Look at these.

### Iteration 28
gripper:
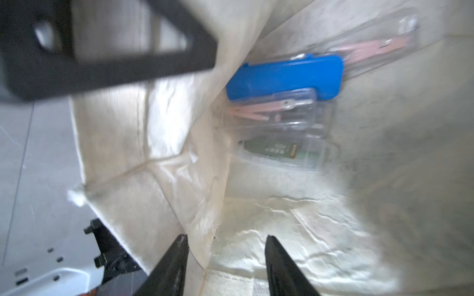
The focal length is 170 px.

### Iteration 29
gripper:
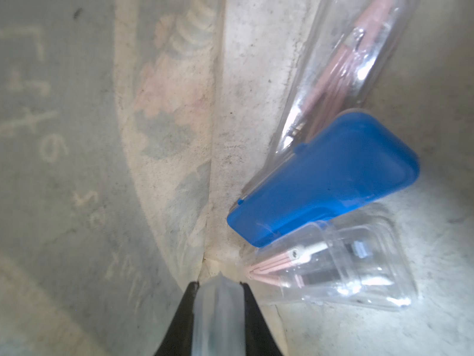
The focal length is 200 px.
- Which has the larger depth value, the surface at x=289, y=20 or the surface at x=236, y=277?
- The surface at x=236, y=277.
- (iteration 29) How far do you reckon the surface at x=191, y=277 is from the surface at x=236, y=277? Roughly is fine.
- 5 cm.
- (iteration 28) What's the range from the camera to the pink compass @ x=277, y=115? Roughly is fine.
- 24 cm.
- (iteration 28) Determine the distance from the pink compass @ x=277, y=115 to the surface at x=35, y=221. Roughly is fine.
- 62 cm.
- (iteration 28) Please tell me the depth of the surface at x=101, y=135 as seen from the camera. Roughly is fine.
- 8 cm.
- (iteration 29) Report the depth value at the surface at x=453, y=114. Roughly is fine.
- 9 cm.
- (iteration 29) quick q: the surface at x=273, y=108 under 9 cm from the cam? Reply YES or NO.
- NO.
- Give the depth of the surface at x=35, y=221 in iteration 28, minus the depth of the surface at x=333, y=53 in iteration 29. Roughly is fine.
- 30 cm.
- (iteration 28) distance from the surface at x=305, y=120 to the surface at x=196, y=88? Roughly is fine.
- 17 cm.
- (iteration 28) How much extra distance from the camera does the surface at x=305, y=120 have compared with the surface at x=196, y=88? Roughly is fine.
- 13 cm.
